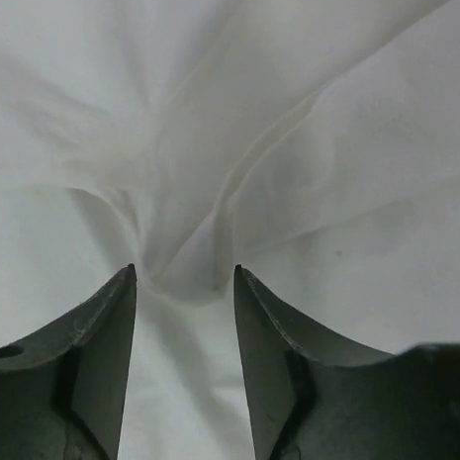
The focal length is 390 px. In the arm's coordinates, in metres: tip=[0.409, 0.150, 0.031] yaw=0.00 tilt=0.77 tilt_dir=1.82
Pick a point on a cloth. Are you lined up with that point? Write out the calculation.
Cloth: at (307, 136)
Spot straight below the gripper: (192, 269)
Gap right in the picture ≈ 0.044 m
Gap up in the picture ≈ 0.054 m
Picture right, in the arm's axes = (cos(yaw), sin(yaw)) = (cos(0.00), sin(0.00)) = (1.000, 0.000)
Picture up, in the arm's axes = (-sin(yaw), cos(yaw)) = (0.000, 1.000)
Move = gap right · picture right + gap up · picture up = 0.044 · (1.000, 0.000) + 0.054 · (0.000, 1.000) = (0.044, 0.054) m
Goal = tip + move = (0.409, 0.150) + (0.044, 0.054) = (0.453, 0.204) m
Distance to move = √(0.044² + 0.054²) = 0.070 m
Lined up (within 0.02 m)? 0.070 ≥ 0.02, so no
